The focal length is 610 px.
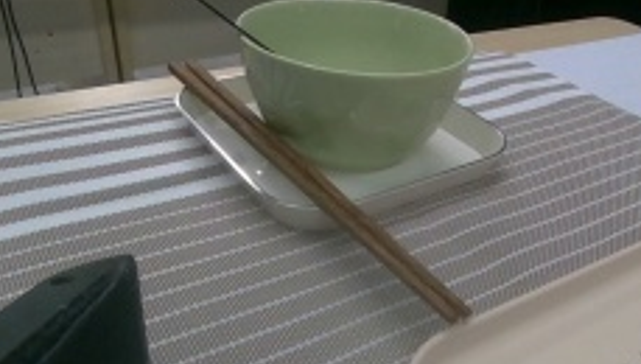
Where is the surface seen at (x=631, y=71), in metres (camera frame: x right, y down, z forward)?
(0.263, -0.094, 0.498)

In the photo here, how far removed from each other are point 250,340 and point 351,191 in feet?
0.357

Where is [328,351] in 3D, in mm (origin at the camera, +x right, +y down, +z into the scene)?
(3, 63, 222)

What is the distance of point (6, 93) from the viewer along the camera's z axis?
139.9cm

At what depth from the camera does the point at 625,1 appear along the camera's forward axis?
4.437ft

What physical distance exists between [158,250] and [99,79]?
1340mm

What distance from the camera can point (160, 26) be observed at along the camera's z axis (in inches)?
60.64

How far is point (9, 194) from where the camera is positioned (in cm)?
30.1

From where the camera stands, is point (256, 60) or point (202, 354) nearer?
point (202, 354)

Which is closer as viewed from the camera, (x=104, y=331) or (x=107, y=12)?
(x=104, y=331)

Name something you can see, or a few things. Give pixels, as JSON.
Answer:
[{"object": "bowl", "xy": [354, 74]}]

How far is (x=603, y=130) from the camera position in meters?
0.397

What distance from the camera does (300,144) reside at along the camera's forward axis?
0.313 metres

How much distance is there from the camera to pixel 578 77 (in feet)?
1.565

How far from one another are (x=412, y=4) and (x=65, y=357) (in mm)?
2004

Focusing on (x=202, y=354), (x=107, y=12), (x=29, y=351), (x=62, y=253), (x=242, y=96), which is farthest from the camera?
(x=107, y=12)

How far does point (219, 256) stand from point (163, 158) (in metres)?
0.091

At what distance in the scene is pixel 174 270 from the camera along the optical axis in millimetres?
258
